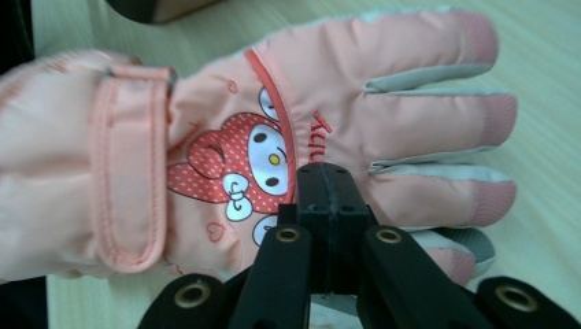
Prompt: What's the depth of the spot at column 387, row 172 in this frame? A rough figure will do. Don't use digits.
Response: Ten centimetres

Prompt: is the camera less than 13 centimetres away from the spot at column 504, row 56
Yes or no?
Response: No

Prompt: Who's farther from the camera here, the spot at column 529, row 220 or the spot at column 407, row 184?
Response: The spot at column 529, row 220

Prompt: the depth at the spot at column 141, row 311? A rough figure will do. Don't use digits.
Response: Sixteen centimetres

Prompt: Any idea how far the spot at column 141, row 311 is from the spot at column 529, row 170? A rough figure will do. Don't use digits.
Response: Twenty-three centimetres

